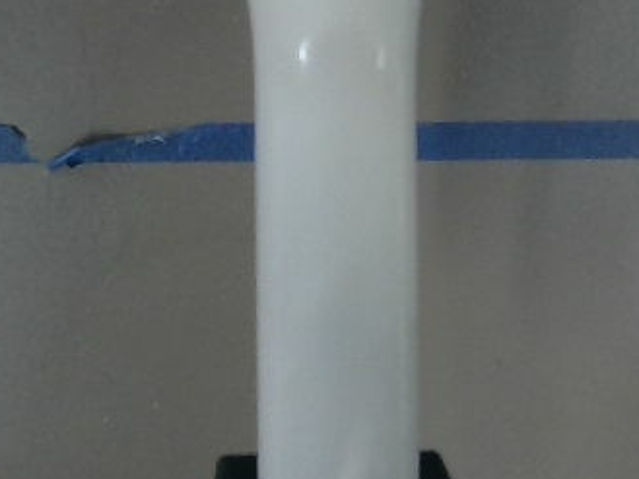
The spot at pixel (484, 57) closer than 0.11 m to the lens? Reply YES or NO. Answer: NO
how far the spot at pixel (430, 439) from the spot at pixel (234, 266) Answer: ~0.079 m
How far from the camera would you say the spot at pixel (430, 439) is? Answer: ~0.259 m
